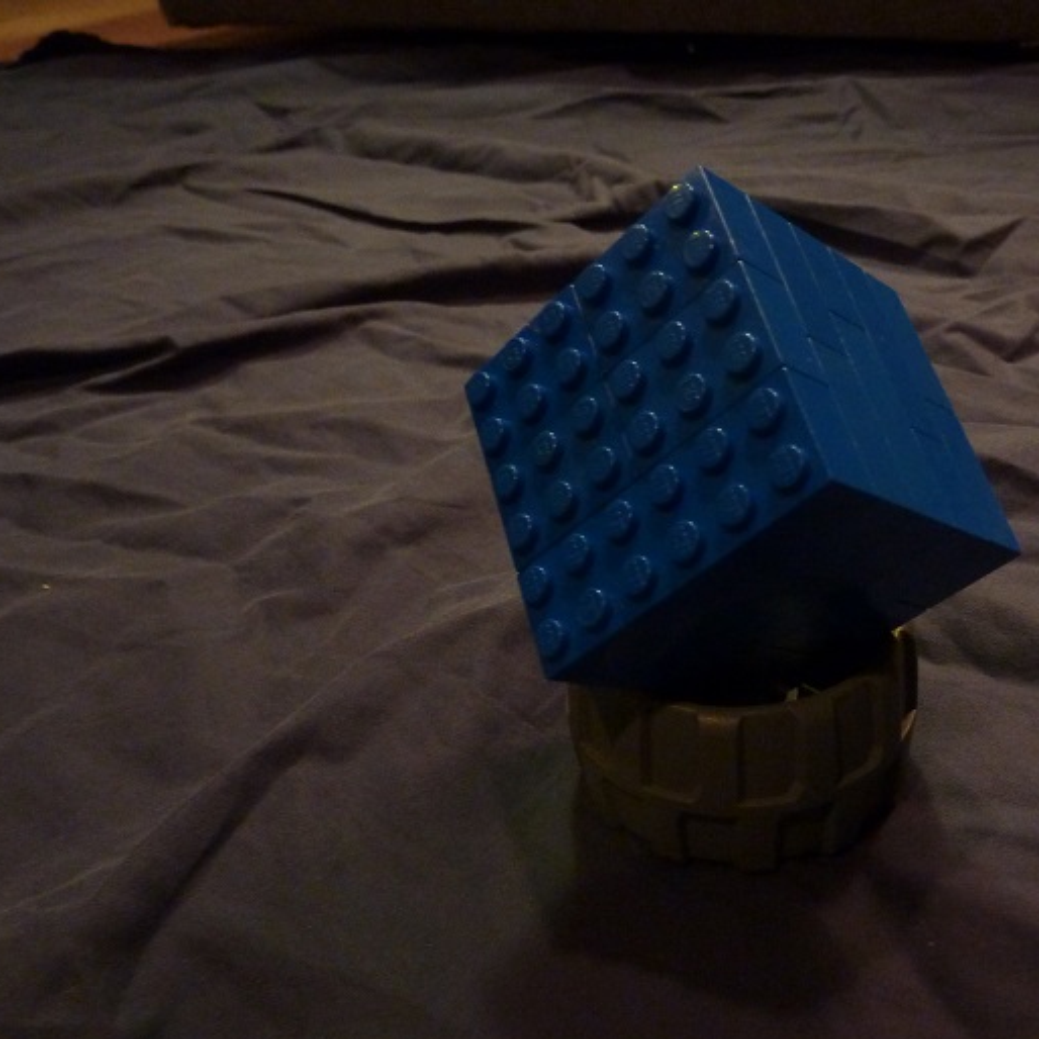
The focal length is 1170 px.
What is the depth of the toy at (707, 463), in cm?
16.7
